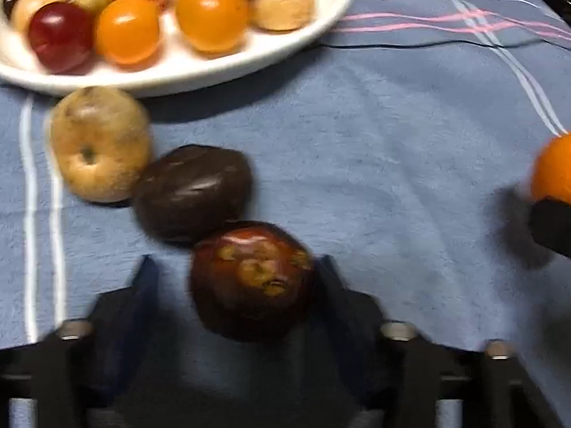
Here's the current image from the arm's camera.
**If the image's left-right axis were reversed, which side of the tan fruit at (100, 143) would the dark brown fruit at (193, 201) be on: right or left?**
Left.

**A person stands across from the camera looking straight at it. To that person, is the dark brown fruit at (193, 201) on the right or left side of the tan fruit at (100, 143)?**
Left.

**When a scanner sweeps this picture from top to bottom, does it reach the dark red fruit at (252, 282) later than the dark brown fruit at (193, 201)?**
Yes.

